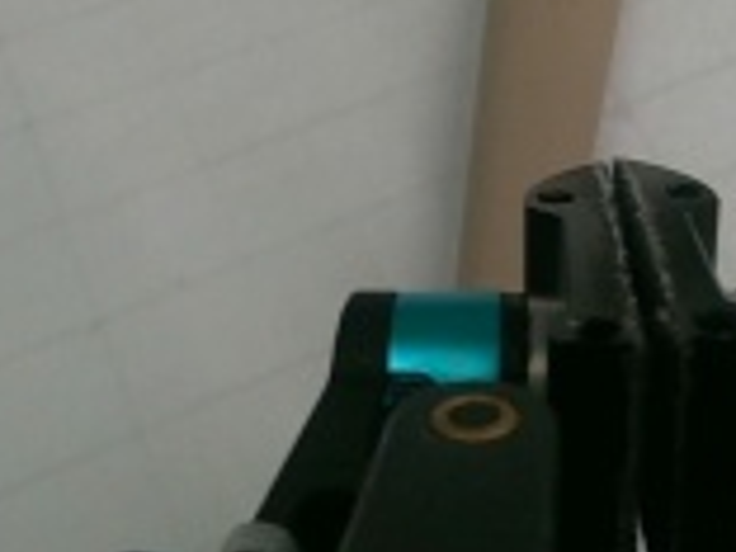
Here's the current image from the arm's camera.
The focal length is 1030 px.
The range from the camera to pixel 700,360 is 3 in.
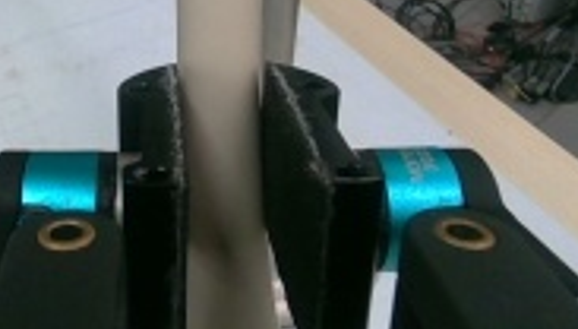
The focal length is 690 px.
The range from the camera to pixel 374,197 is 3 in.
